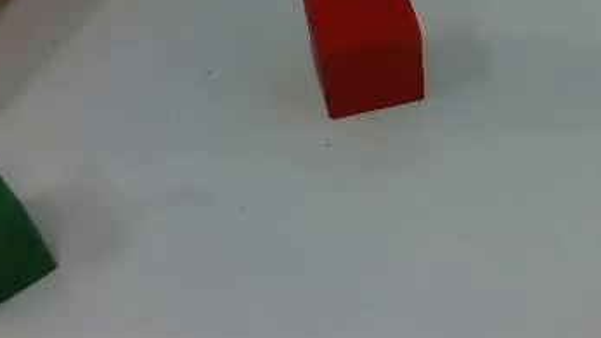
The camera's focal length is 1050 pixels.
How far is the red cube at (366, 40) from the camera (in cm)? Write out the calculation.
True span: about 5.0 cm
Edges: (314, 52), (419, 30)
Span in pixels = sqrt((419 - 314)^2 + (52 - 30)^2) = 107 px
Distance from the camera = focal length * true span / span in pixels = 1050 * 5.0 / 107 = 49.1 cm
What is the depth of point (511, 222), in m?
0.479
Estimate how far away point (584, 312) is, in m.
0.447
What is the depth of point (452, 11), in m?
0.571
